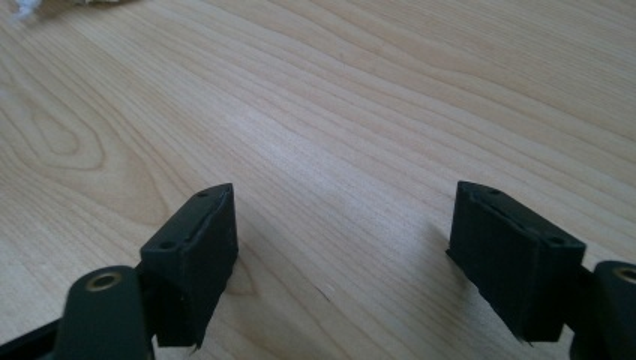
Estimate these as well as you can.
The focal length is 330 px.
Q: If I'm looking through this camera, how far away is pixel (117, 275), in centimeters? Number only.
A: 6.0
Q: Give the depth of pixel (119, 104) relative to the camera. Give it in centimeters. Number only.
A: 13.7
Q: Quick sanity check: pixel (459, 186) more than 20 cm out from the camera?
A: no
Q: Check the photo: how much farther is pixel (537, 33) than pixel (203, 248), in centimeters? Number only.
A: 9.3
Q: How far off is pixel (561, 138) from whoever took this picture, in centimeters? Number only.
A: 12.9
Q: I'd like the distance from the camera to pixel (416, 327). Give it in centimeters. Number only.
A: 9.5
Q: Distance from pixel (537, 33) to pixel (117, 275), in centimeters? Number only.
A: 19.9
